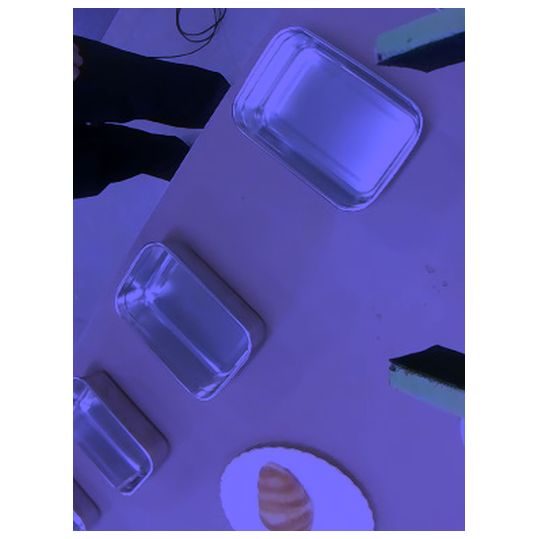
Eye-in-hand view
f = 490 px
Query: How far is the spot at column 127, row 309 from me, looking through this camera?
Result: 0.625 m.
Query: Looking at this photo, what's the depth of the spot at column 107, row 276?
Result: 1.927 m.
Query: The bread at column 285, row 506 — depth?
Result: 0.593 m.
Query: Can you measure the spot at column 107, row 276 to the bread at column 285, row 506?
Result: 1.520 m.
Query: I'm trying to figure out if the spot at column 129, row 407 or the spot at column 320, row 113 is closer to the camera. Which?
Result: The spot at column 320, row 113.
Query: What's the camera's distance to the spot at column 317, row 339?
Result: 0.567 m.
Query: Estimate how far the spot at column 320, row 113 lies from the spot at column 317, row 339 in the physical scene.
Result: 0.258 m.
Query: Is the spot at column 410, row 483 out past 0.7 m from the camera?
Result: No.
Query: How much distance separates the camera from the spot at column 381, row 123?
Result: 0.491 m.
